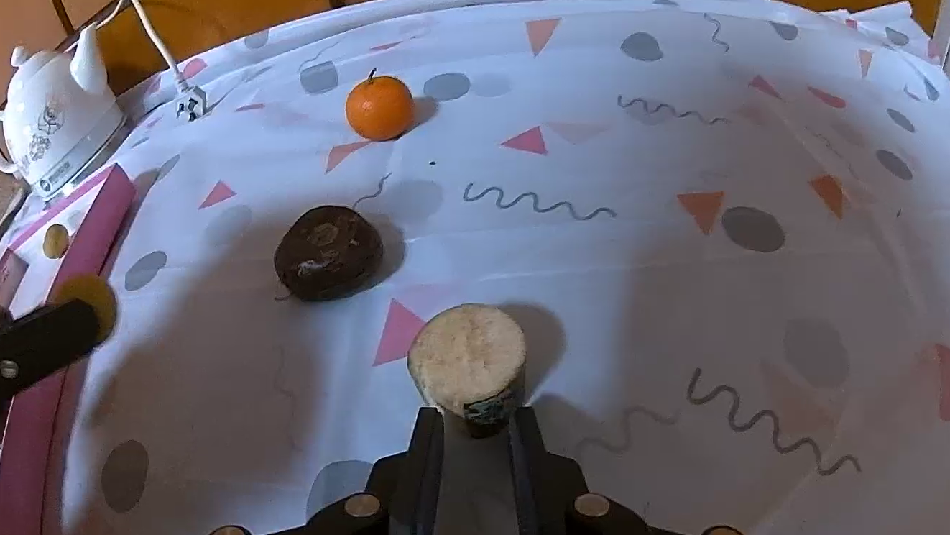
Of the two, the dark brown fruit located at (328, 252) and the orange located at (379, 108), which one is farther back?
The orange is the more distant one.
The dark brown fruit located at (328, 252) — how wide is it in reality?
It measures about 4.1 cm.
